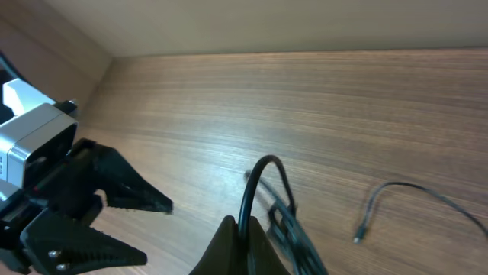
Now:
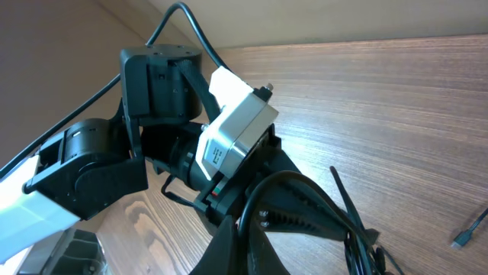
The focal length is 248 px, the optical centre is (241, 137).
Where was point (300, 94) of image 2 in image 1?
[217, 102]
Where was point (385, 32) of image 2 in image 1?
[286, 45]
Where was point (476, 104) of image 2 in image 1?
[355, 106]
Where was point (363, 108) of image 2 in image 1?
[272, 113]
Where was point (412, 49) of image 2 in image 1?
[308, 60]
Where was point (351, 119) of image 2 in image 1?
[263, 124]
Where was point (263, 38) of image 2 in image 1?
[179, 47]
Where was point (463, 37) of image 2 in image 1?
[343, 52]
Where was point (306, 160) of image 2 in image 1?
[226, 165]
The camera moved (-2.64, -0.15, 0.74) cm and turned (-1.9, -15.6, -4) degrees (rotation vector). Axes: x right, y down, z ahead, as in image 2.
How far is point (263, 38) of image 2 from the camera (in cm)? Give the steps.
Match in image 1: (179, 47)
Lens distortion: small
Corrected for the turn = (179, 47) rotated by (1.9, 15.6, 4) degrees = (254, 38)
Parallax in x = 254 - 263 = -9 px, too small to triangulate
Depth by eye: about 70.1 cm
